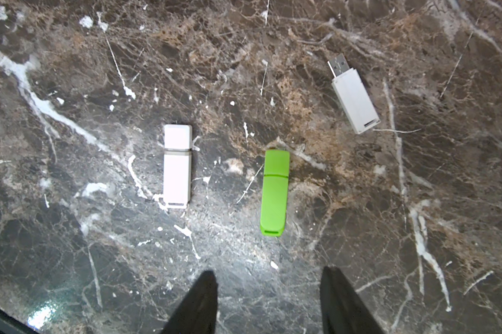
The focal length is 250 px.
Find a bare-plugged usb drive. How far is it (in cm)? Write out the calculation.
Pixel: (349, 88)
Edge pixels: (335, 57), (368, 128)
Size in pixels = √((368 - 335)² + (128 - 57)²) = 78 px
Physical size ≈ 5.3 cm
Depth = focal length × physical size / size in pixels = 250 × 5.3 / 78 = 17.0 cm
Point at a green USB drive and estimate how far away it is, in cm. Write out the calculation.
Pixel: (275, 190)
Edge pixels: (272, 236), (277, 150)
Size in pixels = √((277 - 272)² + (236 - 150)²) = 86 px
Physical size ≈ 6.0 cm
Depth = focal length × physical size / size in pixels = 250 × 6.0 / 86 = 17.4 cm
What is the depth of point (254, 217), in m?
0.190
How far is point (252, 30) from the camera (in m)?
0.182
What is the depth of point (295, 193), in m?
0.189
